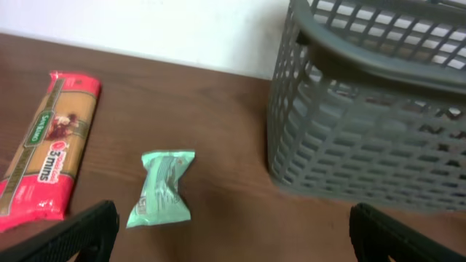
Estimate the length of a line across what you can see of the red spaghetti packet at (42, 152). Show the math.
Physical span: about 8.6 cm
Opposite edges: (20, 146), (79, 163)
Span in pixels = sqrt((79 - 20)^2 + (163 - 146)^2) = 61 px
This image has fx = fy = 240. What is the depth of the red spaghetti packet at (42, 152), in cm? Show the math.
Depth = focal length * physical span / span in pixels = 240 * 8.6 / 61 = 33.8 cm
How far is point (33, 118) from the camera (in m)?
0.42
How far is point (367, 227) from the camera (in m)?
0.08
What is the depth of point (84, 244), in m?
0.08
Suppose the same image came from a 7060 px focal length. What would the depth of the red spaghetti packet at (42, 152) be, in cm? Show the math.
Depth = focal length * physical span / span in pixels = 7060 * 8.6 / 61 = 995.3 cm
